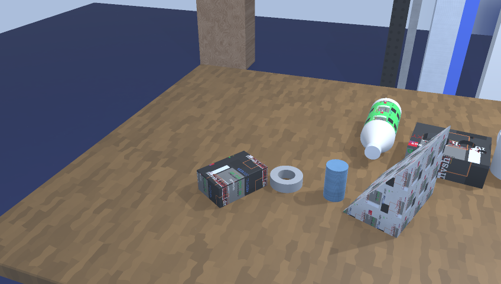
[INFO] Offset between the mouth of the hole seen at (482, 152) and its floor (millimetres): 4
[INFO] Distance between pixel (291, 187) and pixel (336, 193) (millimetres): 79
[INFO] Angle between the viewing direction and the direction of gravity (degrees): 60
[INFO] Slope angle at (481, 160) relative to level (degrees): 0
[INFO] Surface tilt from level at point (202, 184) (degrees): 90
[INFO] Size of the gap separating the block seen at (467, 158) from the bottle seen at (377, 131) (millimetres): 29
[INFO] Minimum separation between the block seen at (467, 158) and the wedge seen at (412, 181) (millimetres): 41
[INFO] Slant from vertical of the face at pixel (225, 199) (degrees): 0
